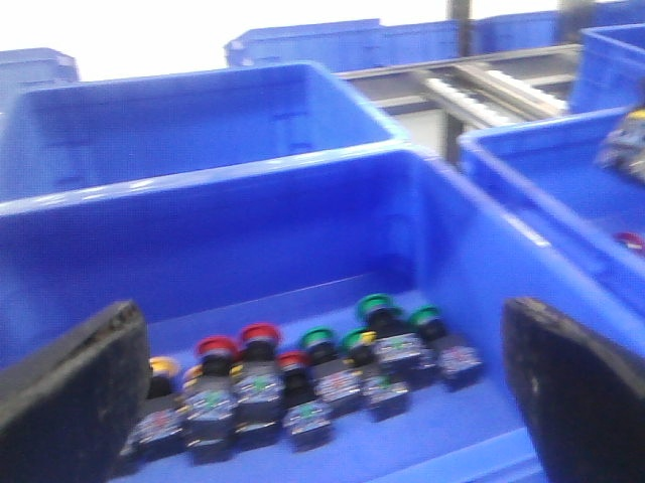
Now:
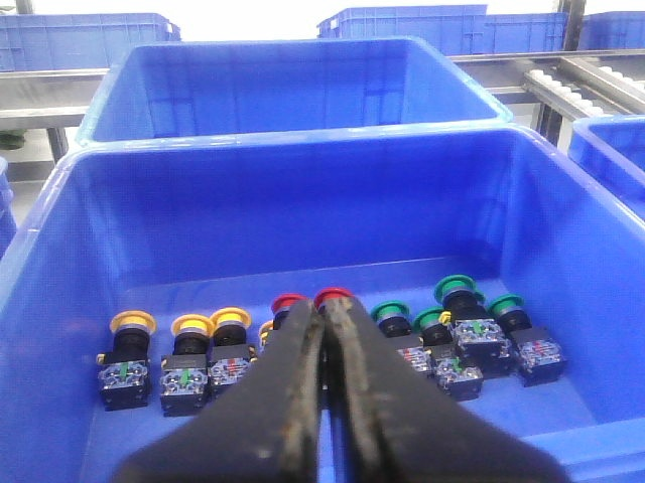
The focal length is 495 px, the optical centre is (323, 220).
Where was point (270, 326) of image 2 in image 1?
[199, 372]
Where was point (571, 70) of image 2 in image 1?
[464, 77]
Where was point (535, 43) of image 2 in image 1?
[430, 51]
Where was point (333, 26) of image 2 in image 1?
[238, 48]
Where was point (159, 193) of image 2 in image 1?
[61, 251]
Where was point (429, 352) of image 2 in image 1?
[358, 373]
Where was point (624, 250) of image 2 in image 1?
[515, 256]
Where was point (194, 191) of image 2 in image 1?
[99, 244]
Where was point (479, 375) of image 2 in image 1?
[404, 390]
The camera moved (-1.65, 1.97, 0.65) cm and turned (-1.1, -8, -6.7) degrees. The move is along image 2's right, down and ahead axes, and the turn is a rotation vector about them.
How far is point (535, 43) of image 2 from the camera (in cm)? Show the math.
Match in image 1: (430, 51)
Lens distortion: small
With the camera's turn undone = (430, 51) rotated by (1.1, 8, 6.7) degrees = (527, 51)
Shift in x = 527 − 535 = -8 px, too small to triangulate
Estimated depth ≈ 160.4 cm
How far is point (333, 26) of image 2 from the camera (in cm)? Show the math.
Match in image 1: (238, 48)
Lens distortion: small
With the camera's turn undone = (238, 48) rotated by (1.1, 8, 6.7) degrees = (328, 35)
Shift in y = 35 − 26 = 9 px, too small to triangulate
Estimated depth ≈ 146.9 cm
